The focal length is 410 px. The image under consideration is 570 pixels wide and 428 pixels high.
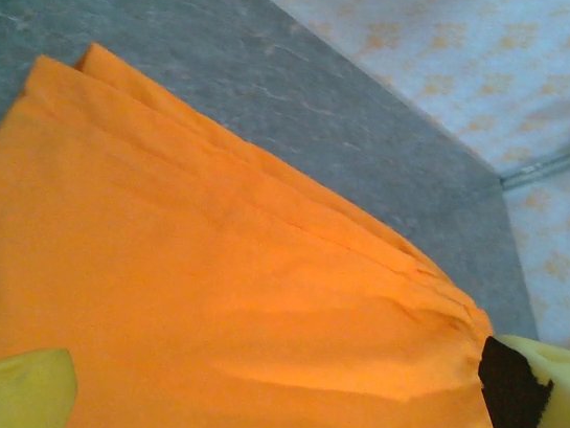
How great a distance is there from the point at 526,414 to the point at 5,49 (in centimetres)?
32.1

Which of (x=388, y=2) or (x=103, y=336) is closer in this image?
(x=103, y=336)

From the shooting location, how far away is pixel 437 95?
2.254 feet

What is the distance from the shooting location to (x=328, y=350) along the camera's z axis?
1.104 feet

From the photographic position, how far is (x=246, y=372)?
0.926ft

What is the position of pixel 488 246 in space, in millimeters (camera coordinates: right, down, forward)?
(332, 53, 681)

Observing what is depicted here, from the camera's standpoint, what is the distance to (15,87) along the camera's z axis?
252mm

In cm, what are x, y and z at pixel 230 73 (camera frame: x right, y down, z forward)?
(-5.3, -13.6, 39.4)

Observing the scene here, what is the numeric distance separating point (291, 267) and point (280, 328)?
51mm

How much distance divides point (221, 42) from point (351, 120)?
0.20 m

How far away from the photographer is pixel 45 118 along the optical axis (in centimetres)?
24.6

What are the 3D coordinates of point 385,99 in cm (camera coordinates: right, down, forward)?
(14.7, -16.7, 60.4)

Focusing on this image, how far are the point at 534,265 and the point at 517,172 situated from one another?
19.6 centimetres

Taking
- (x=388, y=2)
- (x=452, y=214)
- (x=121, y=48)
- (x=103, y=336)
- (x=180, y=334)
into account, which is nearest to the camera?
(x=103, y=336)

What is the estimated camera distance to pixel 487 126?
29.78 inches

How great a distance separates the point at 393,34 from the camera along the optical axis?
578 mm

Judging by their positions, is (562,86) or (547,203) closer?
(562,86)

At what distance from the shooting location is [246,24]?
17.22 inches

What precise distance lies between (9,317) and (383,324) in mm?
297

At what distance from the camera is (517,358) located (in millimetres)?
82

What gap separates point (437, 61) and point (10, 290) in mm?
619

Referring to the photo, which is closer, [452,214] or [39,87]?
[39,87]

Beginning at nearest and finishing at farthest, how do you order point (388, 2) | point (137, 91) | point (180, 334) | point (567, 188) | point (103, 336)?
point (103, 336) < point (180, 334) < point (137, 91) < point (388, 2) < point (567, 188)
